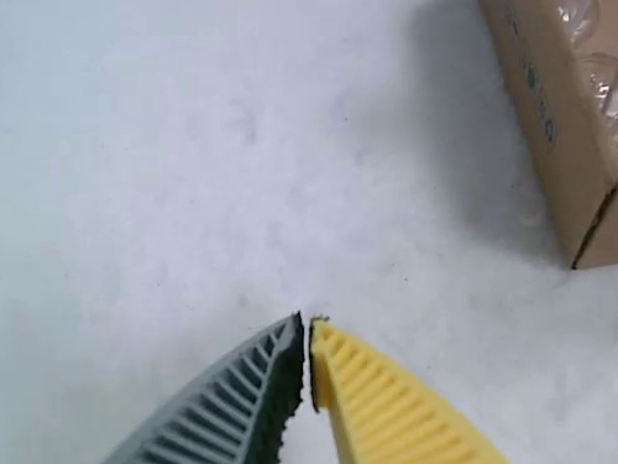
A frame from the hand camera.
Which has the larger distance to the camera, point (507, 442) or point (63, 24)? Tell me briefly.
That would be point (63, 24).
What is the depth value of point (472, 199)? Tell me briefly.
It's roughly 21 centimeters from the lens.
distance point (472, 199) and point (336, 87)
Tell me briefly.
About 9 centimeters, straight-line.
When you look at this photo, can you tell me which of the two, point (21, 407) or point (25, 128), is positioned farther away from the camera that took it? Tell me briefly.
Point (25, 128) is further.
